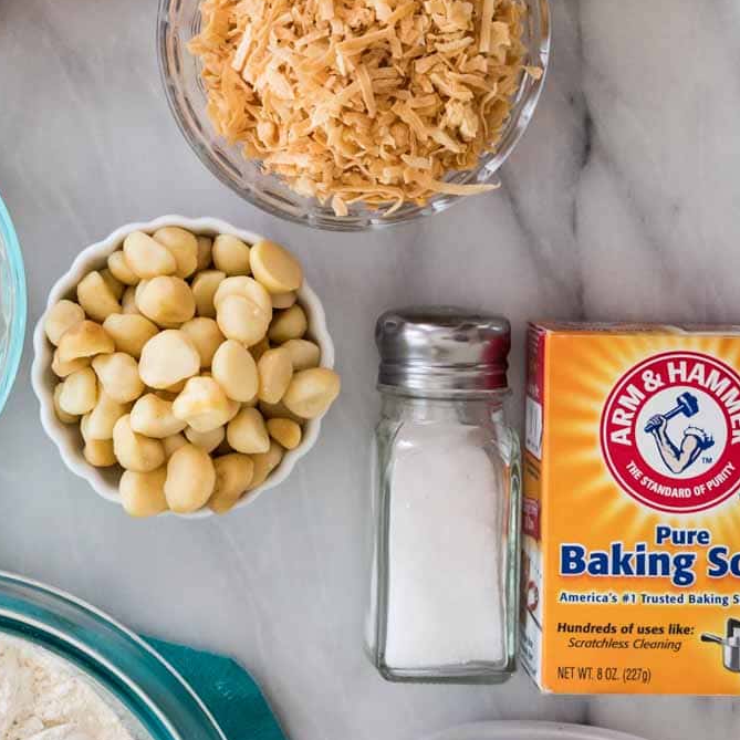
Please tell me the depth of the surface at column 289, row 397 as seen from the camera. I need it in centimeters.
54.4 cm
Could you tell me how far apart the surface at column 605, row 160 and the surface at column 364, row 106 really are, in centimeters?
11.3 cm
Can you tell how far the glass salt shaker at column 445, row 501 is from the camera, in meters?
0.553 m
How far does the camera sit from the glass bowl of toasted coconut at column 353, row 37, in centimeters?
50.6 cm
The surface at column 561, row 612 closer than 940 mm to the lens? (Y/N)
Y
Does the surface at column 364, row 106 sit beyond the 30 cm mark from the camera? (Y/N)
Y
